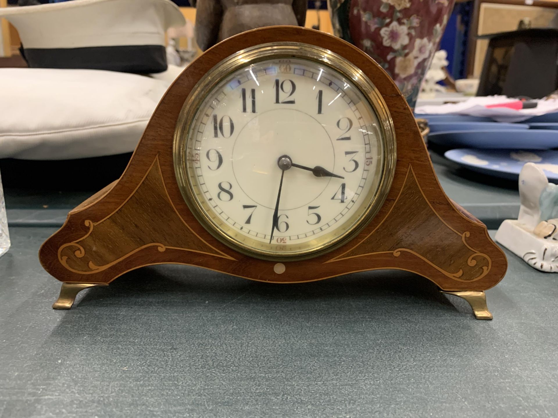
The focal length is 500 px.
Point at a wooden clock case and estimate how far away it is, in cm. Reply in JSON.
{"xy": [183, 240], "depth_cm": 27.0}
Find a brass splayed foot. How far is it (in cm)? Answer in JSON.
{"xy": [70, 294], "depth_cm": 27.5}
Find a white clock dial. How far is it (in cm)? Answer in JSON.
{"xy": [284, 155], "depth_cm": 26.0}
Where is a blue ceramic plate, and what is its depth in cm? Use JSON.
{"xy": [474, 126], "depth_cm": 49.7}
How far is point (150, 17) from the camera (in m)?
0.420
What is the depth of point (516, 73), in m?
0.693
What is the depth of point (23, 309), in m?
0.273
